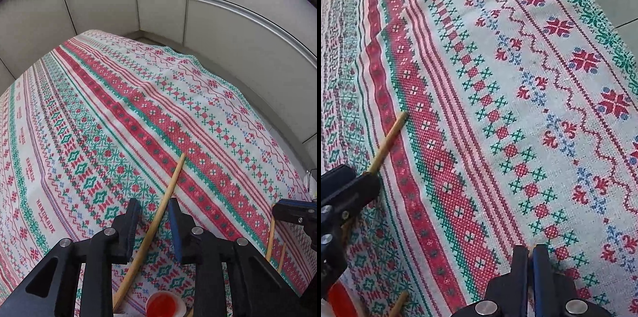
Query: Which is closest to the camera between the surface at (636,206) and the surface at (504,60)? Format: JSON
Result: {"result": "surface at (636,206)"}
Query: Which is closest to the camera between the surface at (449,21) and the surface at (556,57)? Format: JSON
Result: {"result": "surface at (556,57)"}
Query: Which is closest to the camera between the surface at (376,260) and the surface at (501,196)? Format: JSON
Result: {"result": "surface at (501,196)"}
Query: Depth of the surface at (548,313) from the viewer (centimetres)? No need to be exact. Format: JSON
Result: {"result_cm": 7}
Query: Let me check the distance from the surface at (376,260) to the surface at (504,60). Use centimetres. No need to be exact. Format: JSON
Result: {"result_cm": 15}
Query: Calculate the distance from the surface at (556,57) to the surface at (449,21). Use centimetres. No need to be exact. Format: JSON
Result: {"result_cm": 9}
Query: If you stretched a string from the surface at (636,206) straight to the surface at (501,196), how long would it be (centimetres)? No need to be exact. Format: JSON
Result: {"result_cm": 7}
